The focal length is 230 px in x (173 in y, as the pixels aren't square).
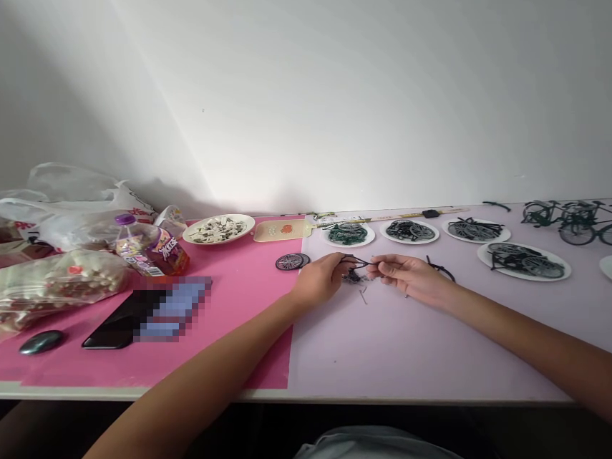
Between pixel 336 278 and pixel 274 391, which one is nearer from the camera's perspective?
pixel 274 391

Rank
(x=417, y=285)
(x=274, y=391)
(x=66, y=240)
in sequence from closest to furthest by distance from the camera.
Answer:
(x=274, y=391) < (x=417, y=285) < (x=66, y=240)

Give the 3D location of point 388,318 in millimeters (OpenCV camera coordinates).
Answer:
(138, 198, 366)

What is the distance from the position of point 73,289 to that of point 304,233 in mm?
519

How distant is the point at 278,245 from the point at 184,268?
23.8 cm

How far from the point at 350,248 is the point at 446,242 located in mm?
238

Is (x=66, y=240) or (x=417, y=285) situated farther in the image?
(x=66, y=240)

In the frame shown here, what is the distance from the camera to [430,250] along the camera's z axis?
1.732ft

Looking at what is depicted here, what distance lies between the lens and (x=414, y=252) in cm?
52.3

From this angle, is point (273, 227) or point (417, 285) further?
point (273, 227)

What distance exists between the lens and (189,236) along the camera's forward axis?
651mm

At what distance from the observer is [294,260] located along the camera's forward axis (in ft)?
1.74

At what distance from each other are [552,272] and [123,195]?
1082 millimetres

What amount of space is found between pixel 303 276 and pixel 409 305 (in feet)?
0.66

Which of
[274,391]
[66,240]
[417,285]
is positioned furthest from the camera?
[66,240]

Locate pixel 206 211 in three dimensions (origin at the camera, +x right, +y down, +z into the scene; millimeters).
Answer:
(-358, -84, 826)

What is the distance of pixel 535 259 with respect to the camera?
0.45 m

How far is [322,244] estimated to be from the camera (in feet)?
1.93

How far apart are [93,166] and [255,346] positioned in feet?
2.89

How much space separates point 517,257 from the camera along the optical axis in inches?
18.28

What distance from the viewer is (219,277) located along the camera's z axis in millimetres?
514

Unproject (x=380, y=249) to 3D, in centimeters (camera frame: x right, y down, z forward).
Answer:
(18.6, 6.6, 55.3)

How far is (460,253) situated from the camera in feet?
1.64
